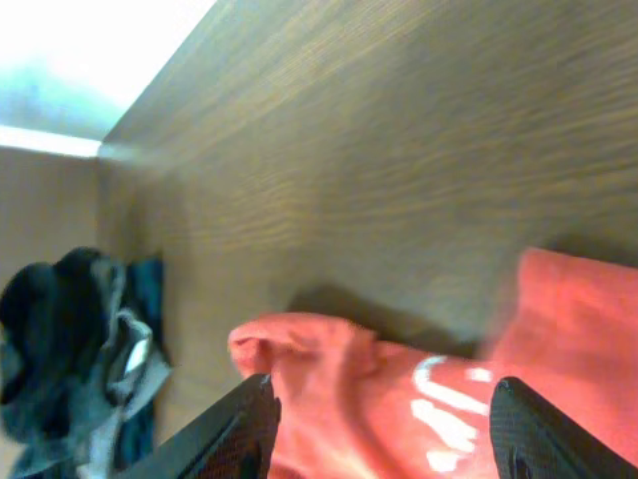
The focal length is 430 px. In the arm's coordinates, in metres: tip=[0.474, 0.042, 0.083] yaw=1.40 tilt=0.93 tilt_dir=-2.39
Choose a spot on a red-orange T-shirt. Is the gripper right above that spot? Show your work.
Red-orange T-shirt: pixel (600, 359)
Spot straight below the gripper: (540, 355)
Offset right in the picture: about 0.018 m
Offset up in the picture: about 0.001 m
Picture right, in the arm's axes = (cos(yaw), sin(yaw)) = (cos(1.40), sin(1.40)) = (0.170, 0.985)
Picture up, in the arm's axes = (-sin(yaw), cos(yaw)) = (-0.985, 0.170)
Move = offset right * picture right + offset up * picture up = 0.018 * (0.170, 0.985) + 0.001 * (-0.985, 0.170) = (0.002, 0.018) m
Target = tip + move = (0.474, 0.042) + (0.002, 0.018) = (0.476, 0.060) m
Distance to move = sqrt(0.002^2 + 0.018^2) = 0.018 m
Lined up (within 0.02 m)? 0.018 < 0.02, so yes
